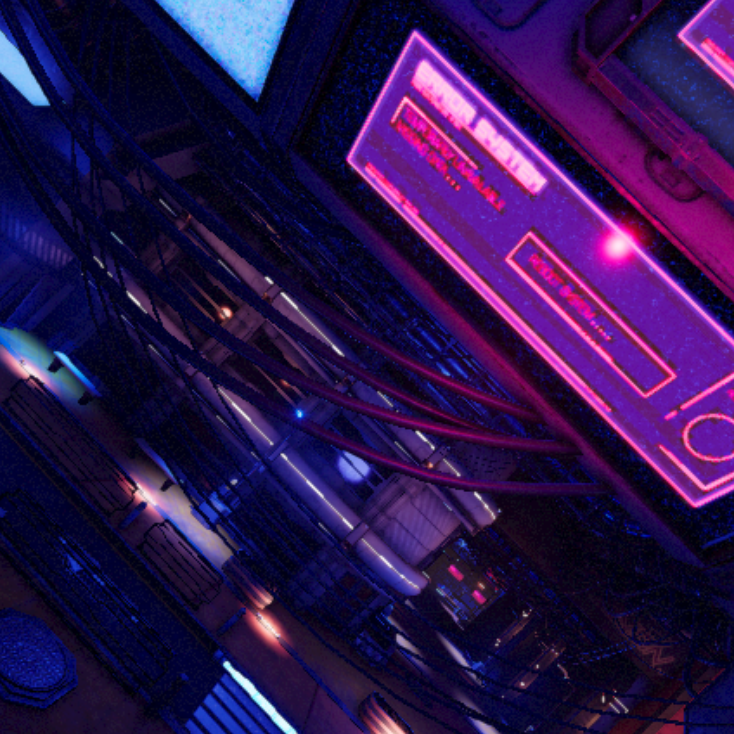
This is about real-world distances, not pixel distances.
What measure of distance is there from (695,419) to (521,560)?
33.3m

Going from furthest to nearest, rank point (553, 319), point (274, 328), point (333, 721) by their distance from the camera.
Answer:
point (274, 328) → point (333, 721) → point (553, 319)

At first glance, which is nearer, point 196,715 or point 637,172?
point 637,172

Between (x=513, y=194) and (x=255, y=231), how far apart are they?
23265mm

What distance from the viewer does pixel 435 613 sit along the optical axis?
5314 centimetres

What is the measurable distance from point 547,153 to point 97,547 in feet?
50.2

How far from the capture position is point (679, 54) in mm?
3328

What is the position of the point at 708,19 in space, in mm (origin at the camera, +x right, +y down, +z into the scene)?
(1879, -1868, 3315)

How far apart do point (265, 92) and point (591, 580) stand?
2705 centimetres

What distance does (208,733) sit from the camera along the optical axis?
11.8m

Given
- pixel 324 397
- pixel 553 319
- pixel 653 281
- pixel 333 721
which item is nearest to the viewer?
pixel 653 281

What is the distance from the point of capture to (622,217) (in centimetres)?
367

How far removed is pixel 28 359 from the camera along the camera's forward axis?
21.6 m

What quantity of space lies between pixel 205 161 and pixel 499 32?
2127 centimetres

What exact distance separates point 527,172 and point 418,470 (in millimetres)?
2327

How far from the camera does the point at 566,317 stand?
13.4 ft

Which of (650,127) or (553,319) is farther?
(553,319)

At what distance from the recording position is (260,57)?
15.5 feet

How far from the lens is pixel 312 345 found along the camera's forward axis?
16.1 feet

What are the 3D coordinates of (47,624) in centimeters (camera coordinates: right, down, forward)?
(-641, 519, 1056)

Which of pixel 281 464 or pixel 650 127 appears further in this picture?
pixel 281 464

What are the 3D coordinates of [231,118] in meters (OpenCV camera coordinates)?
(-1.37, -2.45, 6.01)

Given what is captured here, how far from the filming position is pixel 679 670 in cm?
2845
